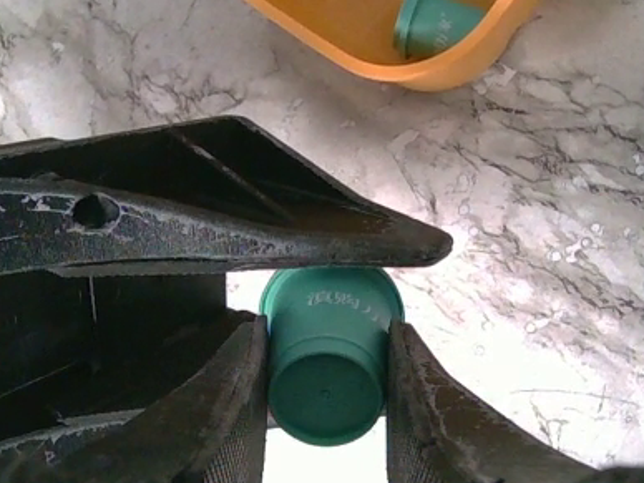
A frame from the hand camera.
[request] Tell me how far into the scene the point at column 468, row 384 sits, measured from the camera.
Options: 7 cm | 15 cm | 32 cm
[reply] 32 cm
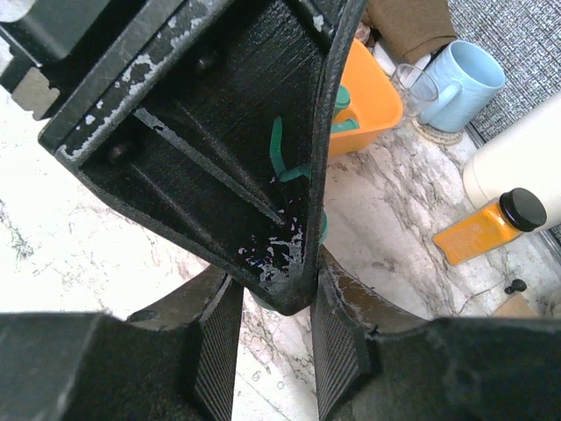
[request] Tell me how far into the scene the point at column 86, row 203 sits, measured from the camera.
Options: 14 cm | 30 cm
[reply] 30 cm
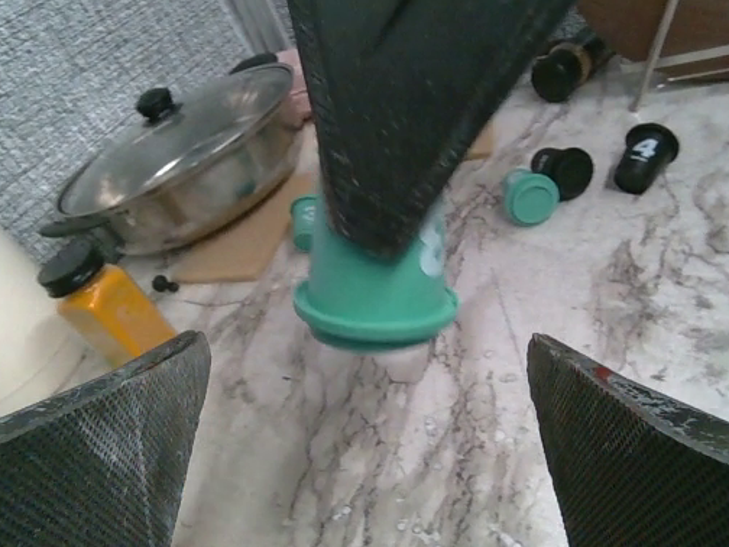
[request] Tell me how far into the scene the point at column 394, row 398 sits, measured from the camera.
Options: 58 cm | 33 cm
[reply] 33 cm
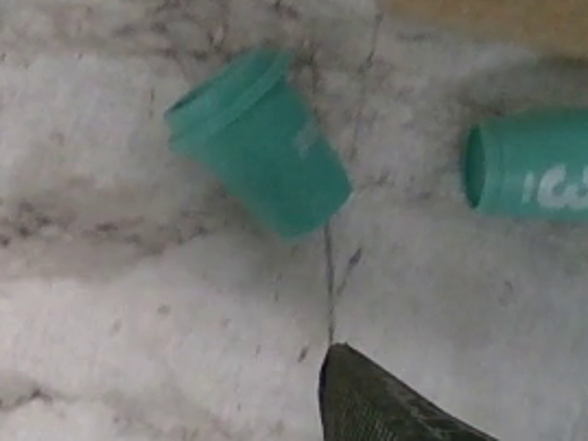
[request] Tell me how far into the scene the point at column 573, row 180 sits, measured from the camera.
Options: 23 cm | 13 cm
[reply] 23 cm
